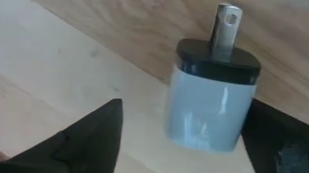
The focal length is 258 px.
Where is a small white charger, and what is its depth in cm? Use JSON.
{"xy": [209, 107], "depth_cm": 9.0}
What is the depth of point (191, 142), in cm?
9.4
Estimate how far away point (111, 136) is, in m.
0.087
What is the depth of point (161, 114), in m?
0.125
